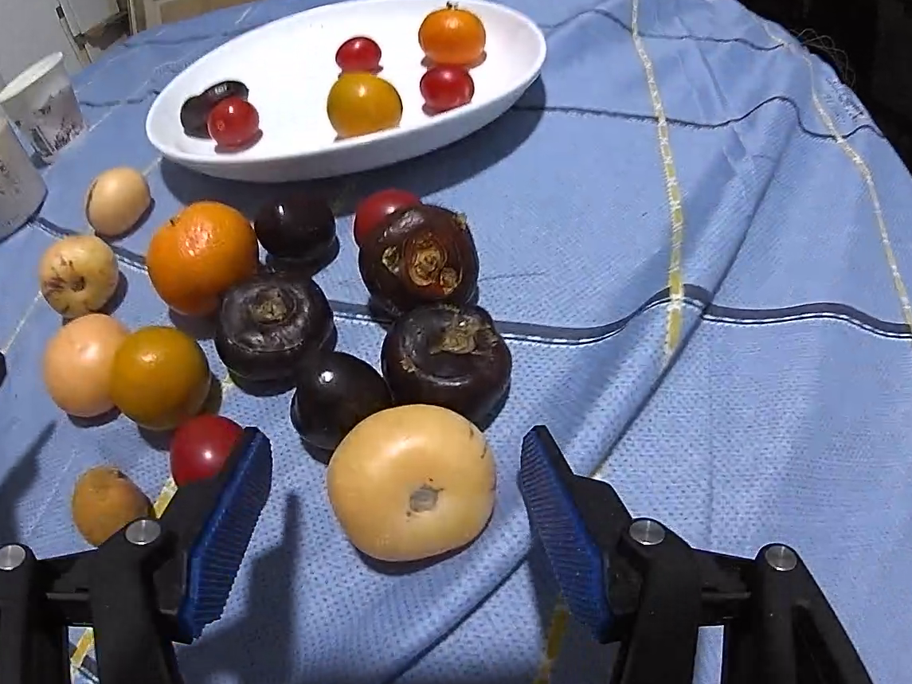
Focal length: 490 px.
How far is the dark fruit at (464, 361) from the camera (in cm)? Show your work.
Physical size ≈ 4.0 cm
Opposite edges: (384, 342), (510, 373)
Size in the image = sqrt((510 - 384)^2 + (373 - 342)^2) = 130 px
Distance = focal length * physical size / size in the image = 490 * 4.0 / 130 = 15.1 cm
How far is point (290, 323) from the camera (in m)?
0.164
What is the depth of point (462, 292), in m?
0.169
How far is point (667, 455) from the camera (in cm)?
13.0
